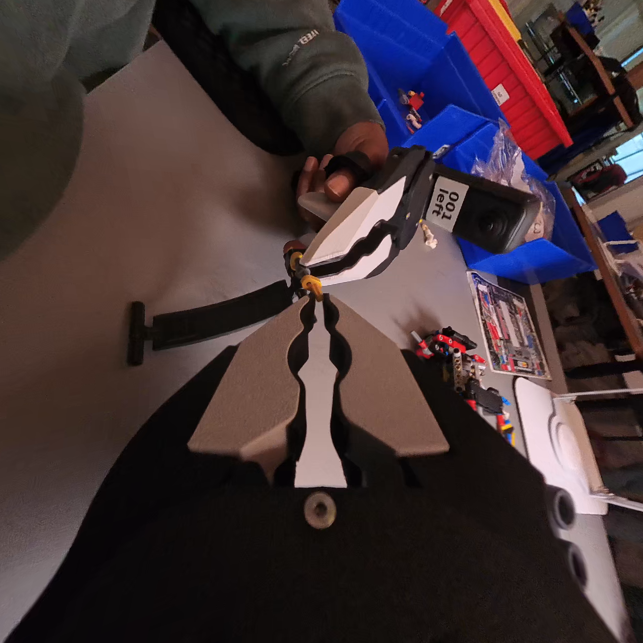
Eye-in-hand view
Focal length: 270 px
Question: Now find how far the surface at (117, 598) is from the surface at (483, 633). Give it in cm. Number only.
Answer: 5.2

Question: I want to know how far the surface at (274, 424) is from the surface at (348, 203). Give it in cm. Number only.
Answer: 13.6

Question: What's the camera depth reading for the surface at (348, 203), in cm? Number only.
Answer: 16.1

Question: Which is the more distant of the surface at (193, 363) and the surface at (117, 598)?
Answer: surface at (193, 363)

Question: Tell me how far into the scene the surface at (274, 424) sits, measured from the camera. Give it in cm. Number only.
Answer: 6.9

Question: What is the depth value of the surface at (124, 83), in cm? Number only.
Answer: 21.0

